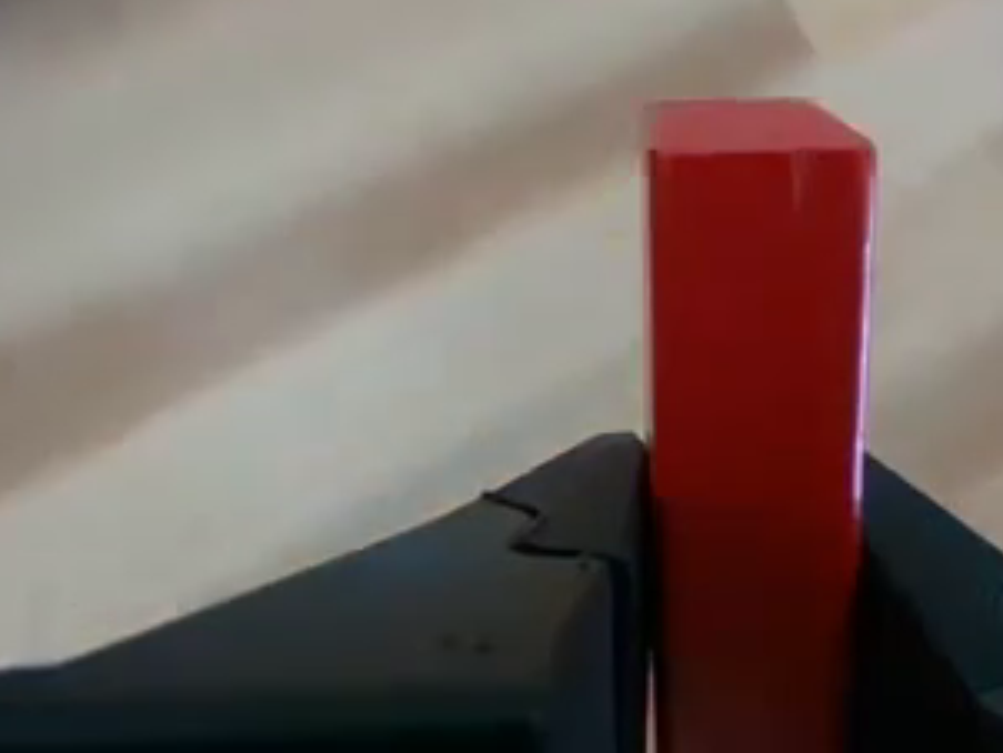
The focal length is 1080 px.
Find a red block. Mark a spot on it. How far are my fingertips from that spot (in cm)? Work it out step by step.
Where the fingertips would meet: at (714, 496), depth ≈ 11.0 cm
Red block: at (761, 298), depth ≈ 8.0 cm
Ahead = object depth - fingertip depth = 8.0 - 11.0 = -3.0 cm
Right of the fingertips ≈ 0.1 cm
Down from the fingertips ≈ -2.0 cm
Total distance = sqrt(ahead^2 + right^2 + down^2) = sqrt((-3.0)^2 + 0.1^2 + (-2.0)^2) = 3.6 cm
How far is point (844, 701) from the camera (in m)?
0.071
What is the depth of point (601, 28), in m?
0.315
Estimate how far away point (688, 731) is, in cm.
8.5
